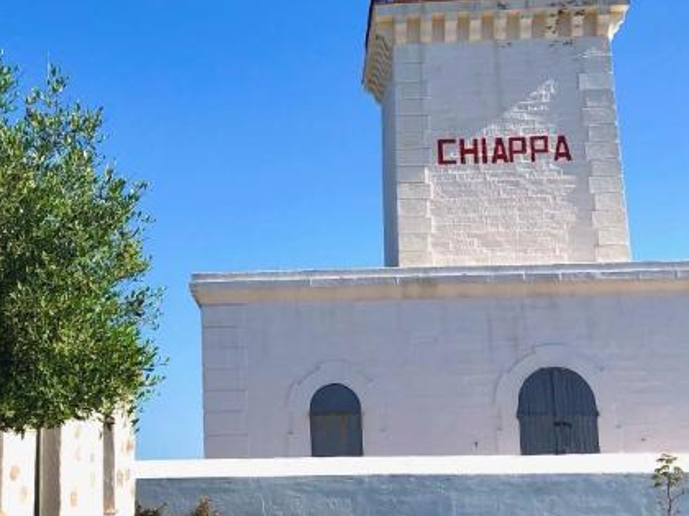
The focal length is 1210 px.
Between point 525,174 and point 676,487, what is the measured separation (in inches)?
359

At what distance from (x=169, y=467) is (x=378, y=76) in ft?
40.1

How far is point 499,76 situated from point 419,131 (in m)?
1.90

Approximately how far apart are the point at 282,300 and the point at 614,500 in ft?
22.9

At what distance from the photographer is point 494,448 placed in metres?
20.0

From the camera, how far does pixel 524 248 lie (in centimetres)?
2294

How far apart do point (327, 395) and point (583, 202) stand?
650 centimetres

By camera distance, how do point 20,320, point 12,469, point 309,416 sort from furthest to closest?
1. point 309,416
2. point 12,469
3. point 20,320

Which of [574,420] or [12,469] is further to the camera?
[574,420]

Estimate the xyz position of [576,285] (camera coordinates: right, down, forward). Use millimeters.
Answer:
(3767, 458, 20379)

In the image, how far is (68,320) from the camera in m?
5.85

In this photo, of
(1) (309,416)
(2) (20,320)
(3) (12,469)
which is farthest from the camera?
(1) (309,416)

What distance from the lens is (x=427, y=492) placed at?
1517 cm

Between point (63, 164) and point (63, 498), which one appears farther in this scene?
point (63, 498)

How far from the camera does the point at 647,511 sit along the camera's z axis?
15.1 meters

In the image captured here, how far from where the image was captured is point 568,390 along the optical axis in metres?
20.3

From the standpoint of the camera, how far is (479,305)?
20.3 m

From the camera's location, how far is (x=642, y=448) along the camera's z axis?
20132 mm

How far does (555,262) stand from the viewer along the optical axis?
72.3 ft

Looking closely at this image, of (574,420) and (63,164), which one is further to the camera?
(574,420)

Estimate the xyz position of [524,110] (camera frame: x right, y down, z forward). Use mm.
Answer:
(3368, -2797, 23482)

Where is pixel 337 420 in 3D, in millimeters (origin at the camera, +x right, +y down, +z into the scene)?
(-137, 2670, 20041)

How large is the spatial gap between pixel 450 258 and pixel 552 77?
4012 millimetres
